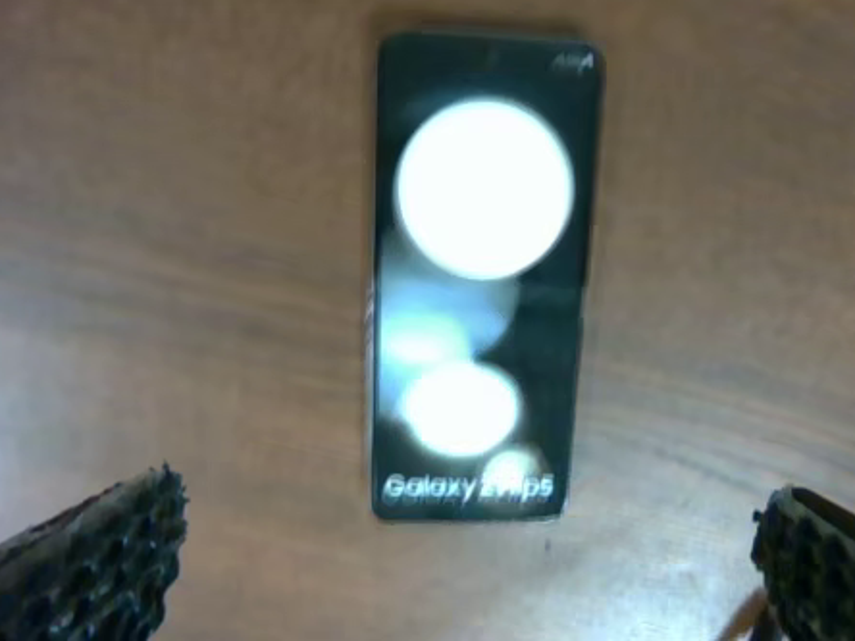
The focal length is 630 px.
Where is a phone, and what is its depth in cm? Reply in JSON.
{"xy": [482, 278], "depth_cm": 21.2}
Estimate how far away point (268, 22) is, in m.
0.193
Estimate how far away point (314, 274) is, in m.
0.208
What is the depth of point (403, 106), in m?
0.200
